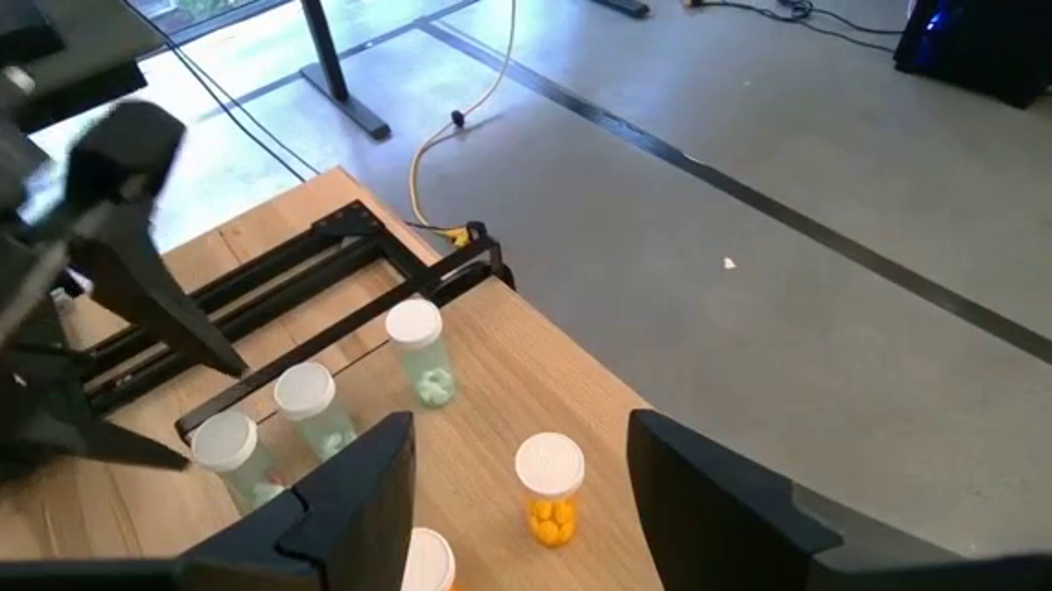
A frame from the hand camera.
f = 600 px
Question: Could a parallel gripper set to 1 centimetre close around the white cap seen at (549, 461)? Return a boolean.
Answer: false

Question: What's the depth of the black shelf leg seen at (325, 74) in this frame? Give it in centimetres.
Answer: around 255.9 centimetres

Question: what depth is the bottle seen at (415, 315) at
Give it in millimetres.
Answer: around 286 millimetres

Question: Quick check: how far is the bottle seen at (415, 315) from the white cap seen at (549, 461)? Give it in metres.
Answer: around 0.099 metres

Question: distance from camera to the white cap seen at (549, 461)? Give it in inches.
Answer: around 9.0 inches

